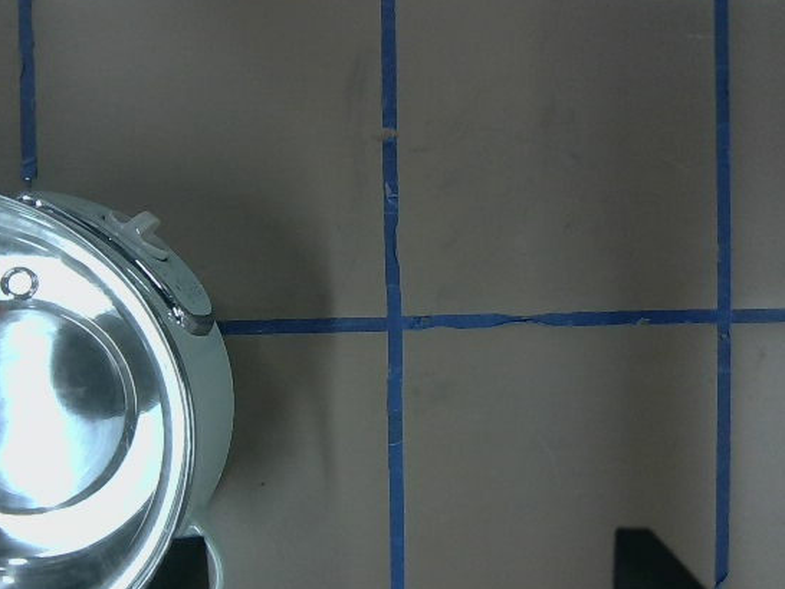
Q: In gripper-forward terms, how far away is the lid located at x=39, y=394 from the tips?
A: Roughly 25.1 centimetres ahead of the tips.
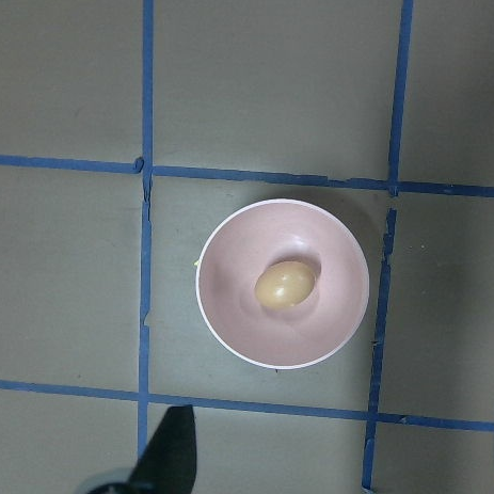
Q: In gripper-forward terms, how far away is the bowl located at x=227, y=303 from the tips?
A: Roughly 30.4 centimetres ahead of the tips.
